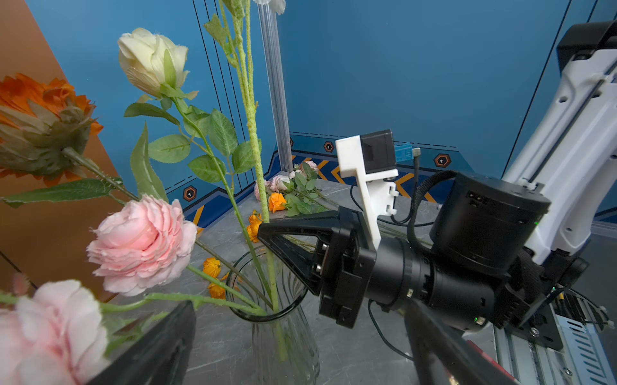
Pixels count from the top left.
Prompt: How far does the hand have to reach forward to get level with the orange flower located at column 46, row 121 in cm? Leave out the unit.
Response: 11.6

Prompt: Find the gripper displacement, left-right and up-down in the camera view, that aligns it with the white rose located at column 142, row 46. Report lengths in cm. Leave out the unit. Positive means right and down.
Response: (-16.9, -11.2)

Prompt: Tell me how the hand must move, in its own frame, to be at the vase. Report lengths in cm. Leave out the unit. Count right and down and forward as positive.
Response: (-1.7, +21.8, +9.8)

Prompt: left/right + up/down from the tool axis to the orange flower located at column 46, row 121
Report lengths in cm. Leave out the unit. Count right and down as positive.
Response: (-19.9, -5.6)

